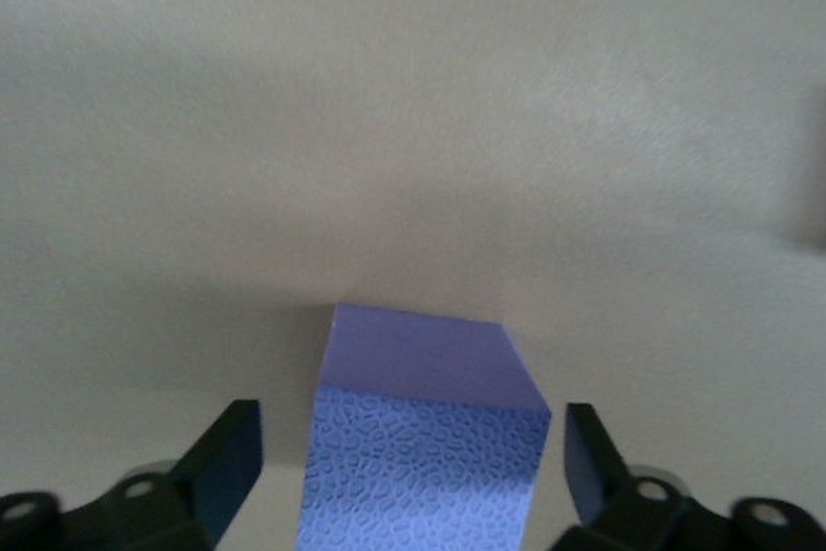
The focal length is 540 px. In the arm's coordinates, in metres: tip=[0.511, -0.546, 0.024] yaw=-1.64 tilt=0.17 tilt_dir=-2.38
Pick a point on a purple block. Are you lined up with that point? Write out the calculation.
Purple block: at (421, 441)
Spot straight below the gripper: (412, 434)
Gap right in the image ≈ 0.001 m
Gap up in the image ≈ 0.017 m
Image right, in the arm's axes = (cos(yaw), sin(yaw)) = (cos(-1.64), sin(-1.64)) = (-0.069, -0.998)
Image up, in the arm's axes = (-sin(yaw), cos(yaw)) = (0.998, -0.069)
Move = gap right × image right + gap up × image up = 0.001 × (-0.069, -0.998) + 0.017 × (0.998, -0.069) = (0.017, -0.002) m
New position = tip + move = (0.511, -0.546) + (0.017, -0.002) = (0.528, -0.548) m
Length of the move = √(0.017² + (-0.002)²) = 0.017 m
Lined up (within 0.02 m)? 0.017 < 0.02, so yes
